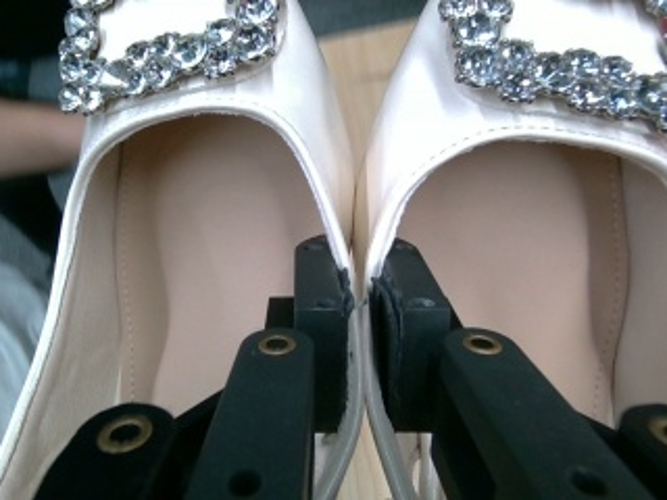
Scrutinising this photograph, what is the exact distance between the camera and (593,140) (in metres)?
0.10

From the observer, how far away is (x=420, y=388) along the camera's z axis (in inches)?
3.09

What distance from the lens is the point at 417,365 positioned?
0.08 metres

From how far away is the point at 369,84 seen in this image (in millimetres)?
534

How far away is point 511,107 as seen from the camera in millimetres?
102

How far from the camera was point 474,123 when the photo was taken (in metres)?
0.10

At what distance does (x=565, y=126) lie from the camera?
0.10 m
